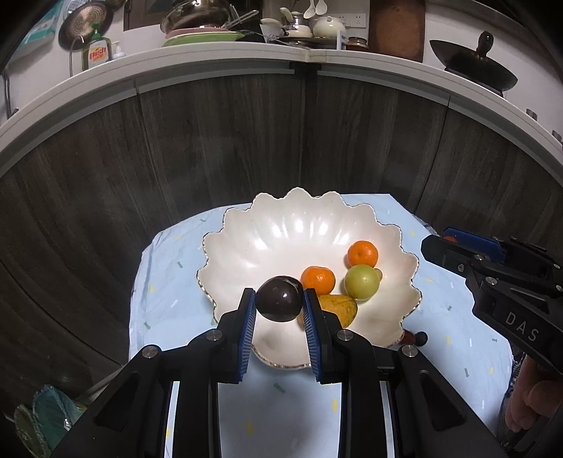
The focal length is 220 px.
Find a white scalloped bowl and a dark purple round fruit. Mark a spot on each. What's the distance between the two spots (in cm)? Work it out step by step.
White scalloped bowl: at (282, 233), depth ≈ 35.4 cm
Dark purple round fruit: at (280, 298), depth ≈ 10.9 cm
Difference across the image ≈ 4.1 cm
Depth difference = 35.4 − 10.9 = 24.5 cm
Straight-line distance = √(difference across the image² + depth difference²) = √(4.1² + 24.5²) = 24.8 cm
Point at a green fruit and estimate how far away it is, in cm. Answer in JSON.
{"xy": [361, 282], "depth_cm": 25.1}
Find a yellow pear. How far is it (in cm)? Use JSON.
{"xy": [340, 307], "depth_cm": 23.5}
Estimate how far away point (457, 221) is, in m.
0.389
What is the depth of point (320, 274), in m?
0.261
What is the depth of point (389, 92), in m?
0.358
